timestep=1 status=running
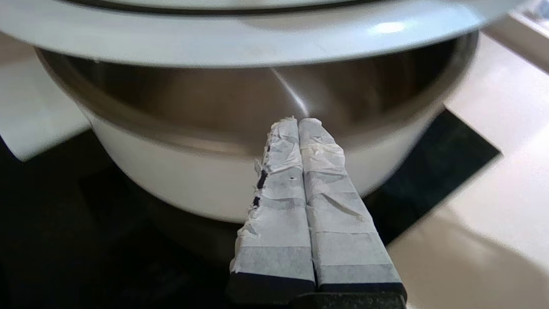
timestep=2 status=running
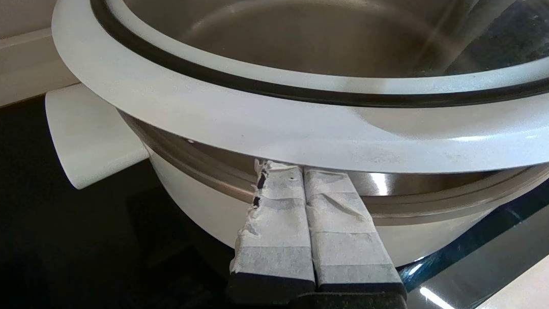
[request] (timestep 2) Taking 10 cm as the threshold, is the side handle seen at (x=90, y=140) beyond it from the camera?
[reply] Yes.
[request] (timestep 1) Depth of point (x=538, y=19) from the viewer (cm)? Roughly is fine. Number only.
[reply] 39
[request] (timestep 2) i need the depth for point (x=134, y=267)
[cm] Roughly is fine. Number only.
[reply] 24
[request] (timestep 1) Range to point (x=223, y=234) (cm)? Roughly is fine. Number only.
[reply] 25
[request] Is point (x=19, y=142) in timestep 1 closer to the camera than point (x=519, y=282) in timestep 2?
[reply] Yes.
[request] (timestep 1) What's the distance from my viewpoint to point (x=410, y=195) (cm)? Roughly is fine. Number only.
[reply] 28
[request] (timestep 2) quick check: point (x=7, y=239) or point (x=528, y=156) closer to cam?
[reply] point (x=528, y=156)
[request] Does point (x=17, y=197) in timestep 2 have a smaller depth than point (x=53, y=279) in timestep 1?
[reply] No.
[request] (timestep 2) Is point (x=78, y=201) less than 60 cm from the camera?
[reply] Yes.
